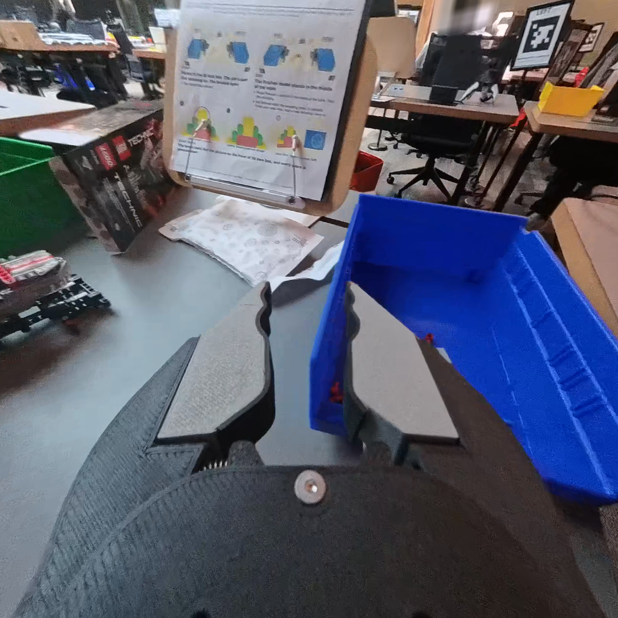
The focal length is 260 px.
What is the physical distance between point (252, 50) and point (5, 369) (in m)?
0.507

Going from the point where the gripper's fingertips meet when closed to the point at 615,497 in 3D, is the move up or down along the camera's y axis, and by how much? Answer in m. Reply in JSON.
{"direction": "down", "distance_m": 0.133}

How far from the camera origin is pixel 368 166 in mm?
2216

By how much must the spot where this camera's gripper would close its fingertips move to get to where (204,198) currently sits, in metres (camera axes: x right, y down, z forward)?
(-0.224, -0.222, 0.403)

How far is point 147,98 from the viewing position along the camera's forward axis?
14.895 ft

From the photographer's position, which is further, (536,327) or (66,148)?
(66,148)

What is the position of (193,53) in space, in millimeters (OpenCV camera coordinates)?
(-179, -396, 402)

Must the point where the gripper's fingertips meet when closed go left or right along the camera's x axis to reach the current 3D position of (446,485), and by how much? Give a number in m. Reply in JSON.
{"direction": "right", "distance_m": 0.029}

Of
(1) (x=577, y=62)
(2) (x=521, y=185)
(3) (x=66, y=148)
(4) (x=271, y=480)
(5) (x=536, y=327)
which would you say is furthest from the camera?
(1) (x=577, y=62)

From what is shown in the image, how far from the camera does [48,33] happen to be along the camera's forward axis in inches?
90.72

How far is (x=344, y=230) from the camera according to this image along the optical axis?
484 mm

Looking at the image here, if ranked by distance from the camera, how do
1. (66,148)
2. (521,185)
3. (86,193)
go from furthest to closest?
(521,185)
(66,148)
(86,193)

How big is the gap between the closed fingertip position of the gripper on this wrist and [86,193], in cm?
38.1

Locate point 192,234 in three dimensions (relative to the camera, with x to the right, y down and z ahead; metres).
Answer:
(-0.195, -0.125, 0.432)

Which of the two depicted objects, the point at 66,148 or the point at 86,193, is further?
the point at 66,148

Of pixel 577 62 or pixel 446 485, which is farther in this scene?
pixel 577 62

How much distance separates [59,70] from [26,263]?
12.118 feet

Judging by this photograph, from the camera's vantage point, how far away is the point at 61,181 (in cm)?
33.3

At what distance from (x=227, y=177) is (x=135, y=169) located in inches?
6.25

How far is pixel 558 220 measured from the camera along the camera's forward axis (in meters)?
0.435

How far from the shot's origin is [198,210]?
49.9 centimetres

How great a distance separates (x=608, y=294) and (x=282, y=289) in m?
0.372

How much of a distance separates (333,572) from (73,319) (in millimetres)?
400

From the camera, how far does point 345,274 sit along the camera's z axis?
0.928 feet

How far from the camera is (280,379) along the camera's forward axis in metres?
0.270

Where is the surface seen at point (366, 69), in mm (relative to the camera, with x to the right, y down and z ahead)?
(76, -319, 345)
